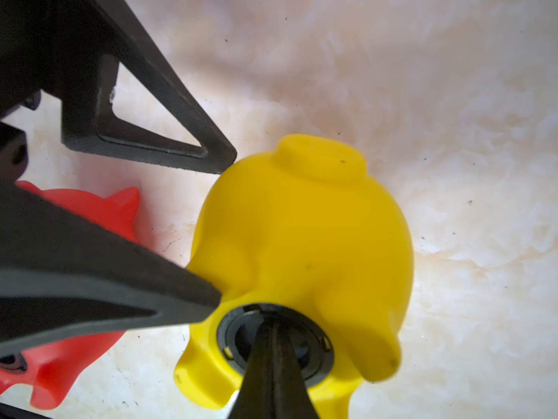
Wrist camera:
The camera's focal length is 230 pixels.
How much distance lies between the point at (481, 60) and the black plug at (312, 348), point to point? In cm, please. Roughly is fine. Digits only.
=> 17
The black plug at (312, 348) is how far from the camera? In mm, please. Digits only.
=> 87
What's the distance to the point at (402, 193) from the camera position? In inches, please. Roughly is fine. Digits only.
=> 6
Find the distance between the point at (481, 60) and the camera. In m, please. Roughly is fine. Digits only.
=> 0.14
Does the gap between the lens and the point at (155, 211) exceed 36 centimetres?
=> nope
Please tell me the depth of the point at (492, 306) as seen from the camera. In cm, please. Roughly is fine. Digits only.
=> 17
